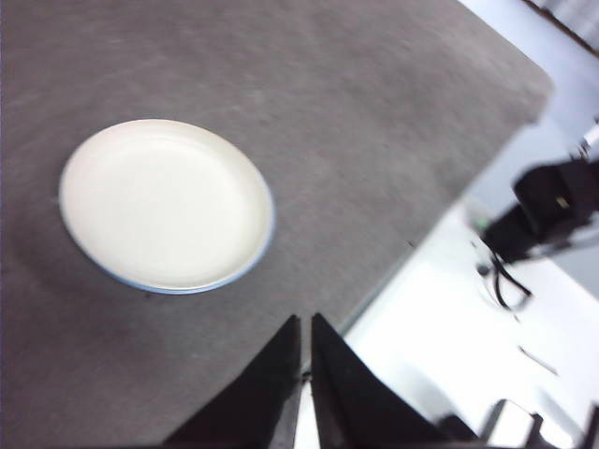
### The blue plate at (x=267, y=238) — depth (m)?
0.472

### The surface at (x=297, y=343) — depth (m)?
0.105

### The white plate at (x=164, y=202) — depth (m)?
0.462

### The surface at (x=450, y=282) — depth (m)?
0.534

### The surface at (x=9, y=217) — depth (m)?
0.405

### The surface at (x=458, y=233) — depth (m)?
0.583

